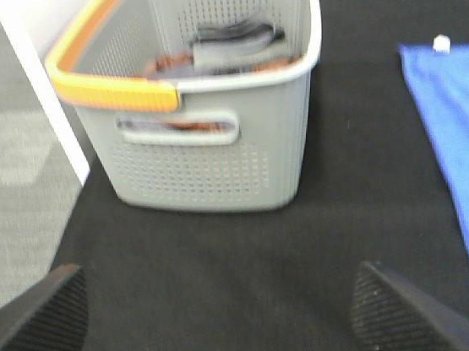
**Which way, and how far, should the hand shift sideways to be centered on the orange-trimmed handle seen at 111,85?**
3.5 in left

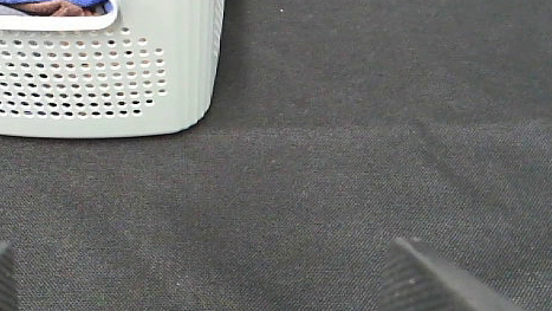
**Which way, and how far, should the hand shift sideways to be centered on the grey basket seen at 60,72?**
3.6 in left

